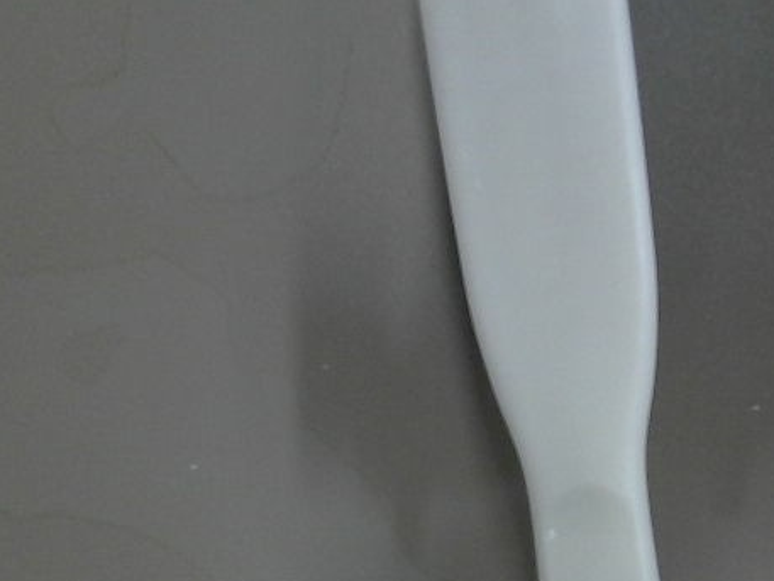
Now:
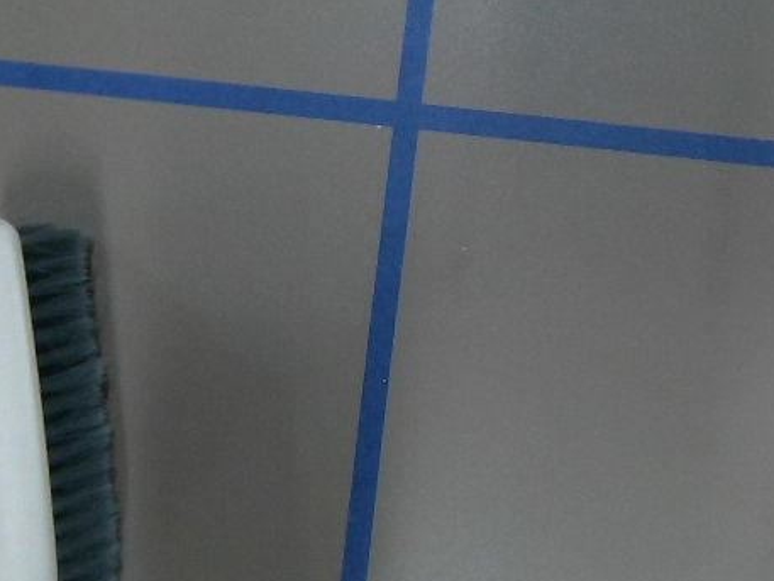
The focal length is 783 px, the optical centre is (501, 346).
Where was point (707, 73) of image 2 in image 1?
out of view
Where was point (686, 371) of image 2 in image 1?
out of view
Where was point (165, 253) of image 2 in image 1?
out of view
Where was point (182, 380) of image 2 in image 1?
[718, 35]
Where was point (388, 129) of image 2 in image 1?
out of view
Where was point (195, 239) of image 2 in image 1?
out of view
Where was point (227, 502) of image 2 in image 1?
out of view
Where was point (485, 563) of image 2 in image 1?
out of view
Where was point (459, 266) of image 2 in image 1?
out of view
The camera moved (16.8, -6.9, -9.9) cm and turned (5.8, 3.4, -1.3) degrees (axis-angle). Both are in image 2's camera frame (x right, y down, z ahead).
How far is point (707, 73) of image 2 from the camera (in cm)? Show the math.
In image 1: out of view, so can't triangulate
Depth ≈ 30.1 cm
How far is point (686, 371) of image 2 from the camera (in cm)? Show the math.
In image 1: out of view, so can't triangulate
Depth ≈ 30.2 cm
